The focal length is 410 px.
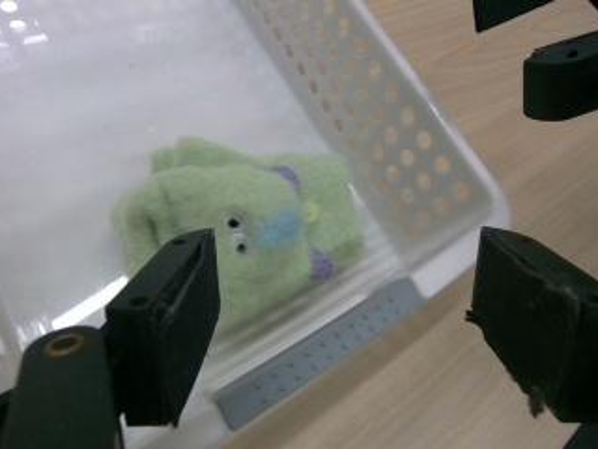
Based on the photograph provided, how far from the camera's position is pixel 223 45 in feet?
0.895

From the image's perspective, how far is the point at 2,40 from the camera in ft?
0.756

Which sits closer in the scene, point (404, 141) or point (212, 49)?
point (404, 141)

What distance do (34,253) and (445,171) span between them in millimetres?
199

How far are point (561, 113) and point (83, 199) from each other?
21.2 cm

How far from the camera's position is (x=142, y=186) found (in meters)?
0.162

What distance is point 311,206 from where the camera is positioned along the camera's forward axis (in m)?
0.198

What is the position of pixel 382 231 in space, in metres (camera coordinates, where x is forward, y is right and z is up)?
(0.247, 0.051, -0.004)

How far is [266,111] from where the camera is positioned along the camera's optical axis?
261mm

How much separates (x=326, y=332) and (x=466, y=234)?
74mm

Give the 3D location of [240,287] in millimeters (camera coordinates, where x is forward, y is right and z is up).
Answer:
(164, -23, -25)

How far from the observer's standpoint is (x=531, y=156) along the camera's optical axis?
0.309m

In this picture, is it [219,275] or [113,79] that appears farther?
[113,79]

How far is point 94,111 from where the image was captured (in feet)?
0.753

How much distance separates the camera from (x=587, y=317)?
0.062 m

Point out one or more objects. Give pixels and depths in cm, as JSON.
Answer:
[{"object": "green sweater", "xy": [242, 229], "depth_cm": 16.4}]

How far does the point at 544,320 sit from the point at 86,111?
0.239m

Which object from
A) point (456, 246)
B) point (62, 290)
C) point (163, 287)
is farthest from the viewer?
point (62, 290)
